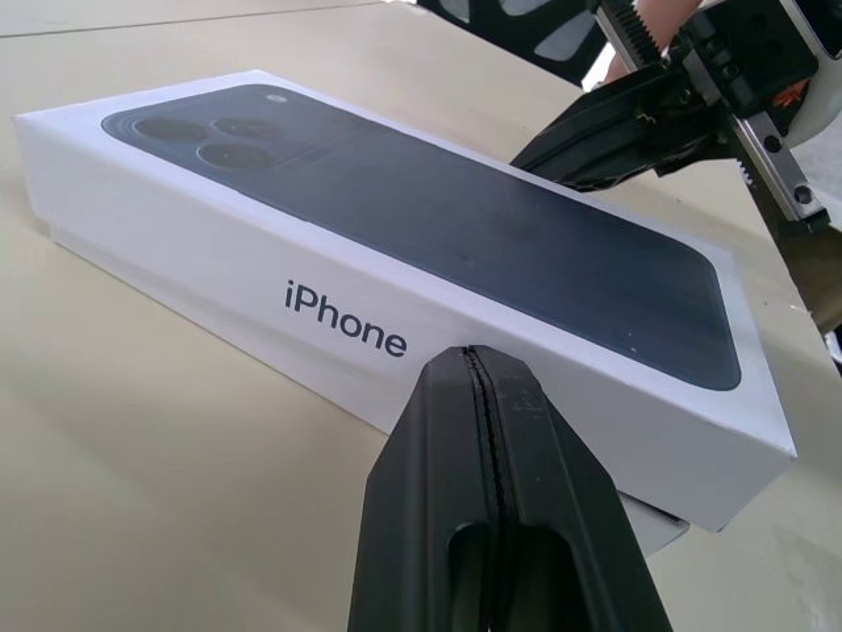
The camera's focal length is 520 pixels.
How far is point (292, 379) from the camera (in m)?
0.123
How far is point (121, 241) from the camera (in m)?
0.121
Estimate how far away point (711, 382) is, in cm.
10.3
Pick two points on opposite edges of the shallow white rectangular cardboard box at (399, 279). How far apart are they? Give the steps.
Physical span ≈ 17.9 cm
Edges: (17, 131), (787, 430)
Span in the image = √((787 − 17)² + (430 − 131)²) = 826 px
